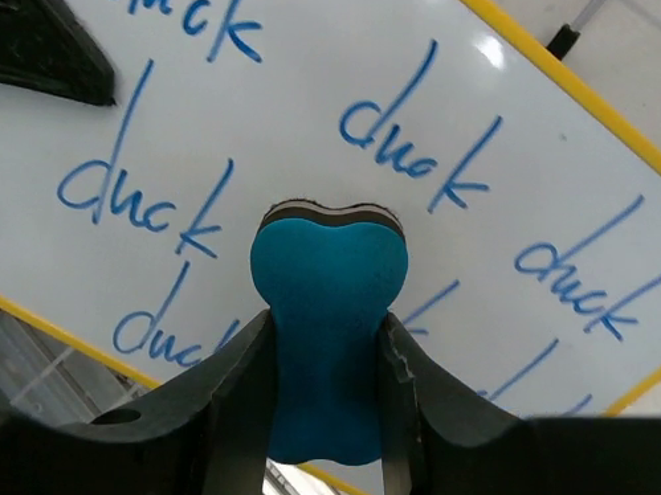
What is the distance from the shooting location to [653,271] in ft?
0.658

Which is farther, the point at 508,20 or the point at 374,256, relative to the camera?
the point at 508,20

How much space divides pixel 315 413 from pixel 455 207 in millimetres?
100

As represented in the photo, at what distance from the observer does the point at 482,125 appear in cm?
18.4

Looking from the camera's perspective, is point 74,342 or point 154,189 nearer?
point 154,189

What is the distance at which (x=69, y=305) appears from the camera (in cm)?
21.8

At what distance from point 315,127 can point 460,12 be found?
6.1 cm

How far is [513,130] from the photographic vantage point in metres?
0.184

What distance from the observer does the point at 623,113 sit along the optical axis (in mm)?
363

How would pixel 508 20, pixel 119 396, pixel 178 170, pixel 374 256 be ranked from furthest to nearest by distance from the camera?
pixel 119 396 > pixel 178 170 > pixel 508 20 > pixel 374 256

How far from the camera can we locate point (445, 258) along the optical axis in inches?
8.06

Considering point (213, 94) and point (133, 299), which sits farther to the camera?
point (133, 299)

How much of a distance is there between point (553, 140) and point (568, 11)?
25.5 cm

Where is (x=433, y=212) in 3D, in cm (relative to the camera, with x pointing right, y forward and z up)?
(4.0, 19.8, 1.3)

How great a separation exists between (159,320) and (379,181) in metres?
0.110

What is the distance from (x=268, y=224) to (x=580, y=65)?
1.118 ft

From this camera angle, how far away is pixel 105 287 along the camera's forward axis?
0.706 feet

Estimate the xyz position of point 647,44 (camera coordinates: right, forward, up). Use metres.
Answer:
(0.228, 0.367, 0.147)

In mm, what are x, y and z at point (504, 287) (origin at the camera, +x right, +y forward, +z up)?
(71, 208, -16)

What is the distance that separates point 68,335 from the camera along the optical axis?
224 millimetres

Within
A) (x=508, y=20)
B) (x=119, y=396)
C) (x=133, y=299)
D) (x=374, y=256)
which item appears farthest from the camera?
(x=119, y=396)

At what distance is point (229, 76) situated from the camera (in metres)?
0.180

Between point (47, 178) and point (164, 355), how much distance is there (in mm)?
87
